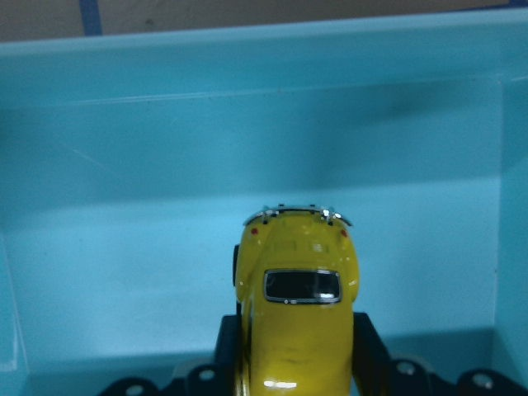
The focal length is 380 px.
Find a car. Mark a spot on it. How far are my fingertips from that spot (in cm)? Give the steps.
Where the fingertips would meet: at (293, 336), depth: about 16.0 cm
Car: at (295, 268), depth: about 13.6 cm
Forward = object depth - fingertip depth = 13.6 - 16.0 = -2.4 cm
Right of the fingertips: about -0.1 cm
Down from the fingertips: about -3.3 cm
Straight-line distance = sqrt(forward^2 + right^2 + down^2) = sqrt((-2.4)^2 + (-0.1)^2 + (-3.3)^2) = 4.1 cm
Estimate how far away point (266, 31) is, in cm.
12.3
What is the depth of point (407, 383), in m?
0.104
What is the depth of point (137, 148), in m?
0.216
